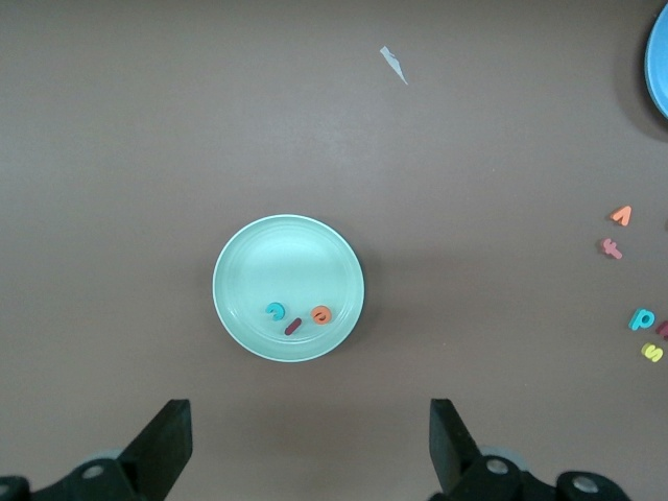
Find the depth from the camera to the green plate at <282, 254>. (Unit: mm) 540 mm
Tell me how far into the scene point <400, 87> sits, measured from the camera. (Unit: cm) 51.0 cm
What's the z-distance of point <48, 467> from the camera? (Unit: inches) 23.6 in
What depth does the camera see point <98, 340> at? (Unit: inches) 22.3 in
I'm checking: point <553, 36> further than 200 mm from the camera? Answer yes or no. Yes
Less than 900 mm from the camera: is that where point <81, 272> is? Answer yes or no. Yes
